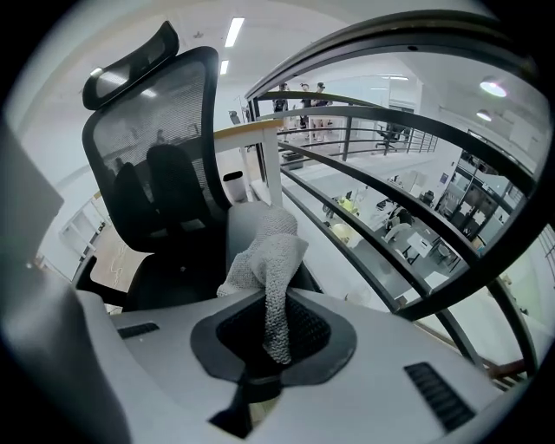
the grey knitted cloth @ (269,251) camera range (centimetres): 10.8
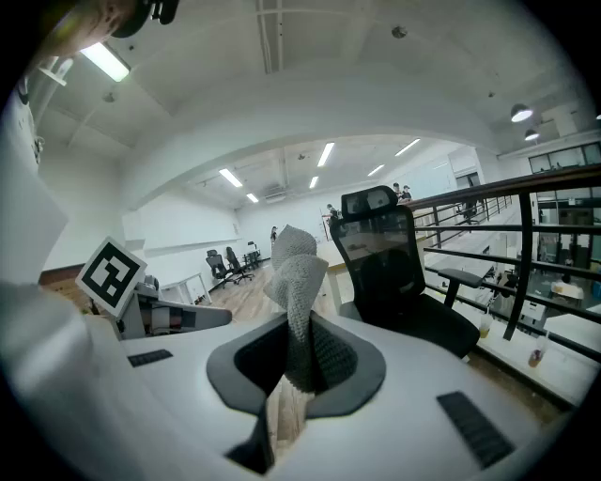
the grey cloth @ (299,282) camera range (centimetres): 10.4
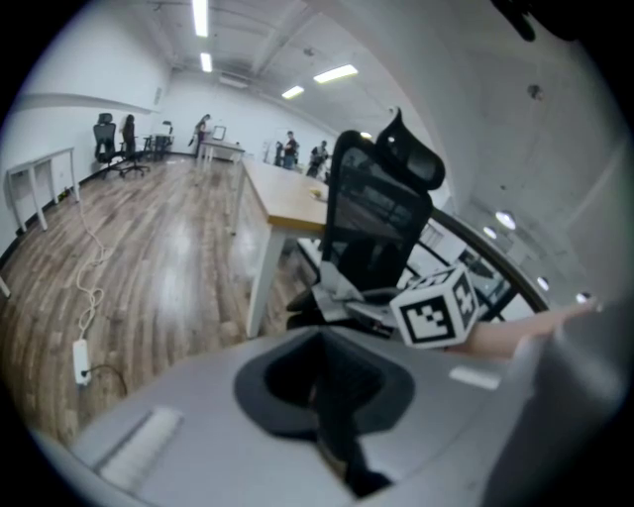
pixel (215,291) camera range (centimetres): 86.6
